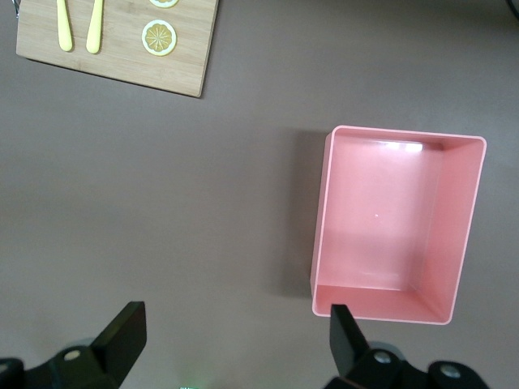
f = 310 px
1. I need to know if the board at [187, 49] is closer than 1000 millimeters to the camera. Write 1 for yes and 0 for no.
1
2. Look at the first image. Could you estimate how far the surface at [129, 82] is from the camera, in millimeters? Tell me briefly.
Roughly 569 millimeters.
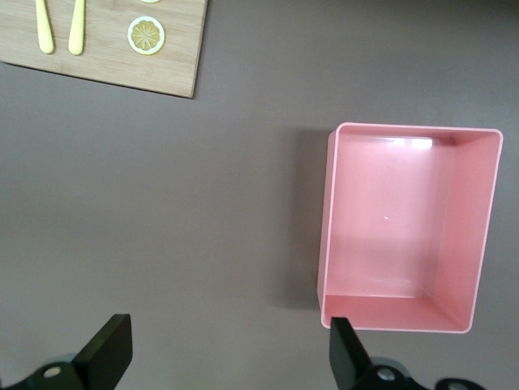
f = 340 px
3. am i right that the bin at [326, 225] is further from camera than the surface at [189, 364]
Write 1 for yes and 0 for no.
0
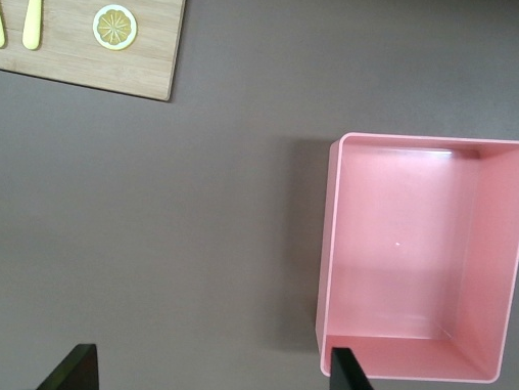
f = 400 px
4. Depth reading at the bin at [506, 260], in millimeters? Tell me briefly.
524 millimeters or so.
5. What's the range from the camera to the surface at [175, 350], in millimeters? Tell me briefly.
Close to 618 millimeters.
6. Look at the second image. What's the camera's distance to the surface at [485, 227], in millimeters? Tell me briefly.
That's 506 millimeters.
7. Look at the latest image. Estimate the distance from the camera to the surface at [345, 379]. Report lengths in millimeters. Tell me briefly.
It's 123 millimeters away.
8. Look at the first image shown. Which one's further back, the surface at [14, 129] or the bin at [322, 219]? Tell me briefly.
The surface at [14, 129] is more distant.
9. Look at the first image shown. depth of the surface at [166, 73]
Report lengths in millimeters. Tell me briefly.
About 557 millimeters from the camera.
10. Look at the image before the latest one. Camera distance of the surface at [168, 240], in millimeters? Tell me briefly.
I'd estimate 617 millimeters.
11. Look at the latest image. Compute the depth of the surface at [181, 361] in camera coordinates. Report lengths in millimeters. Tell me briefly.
It's roughly 620 millimeters from the lens.
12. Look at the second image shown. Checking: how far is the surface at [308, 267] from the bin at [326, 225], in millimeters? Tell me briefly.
~107 millimeters
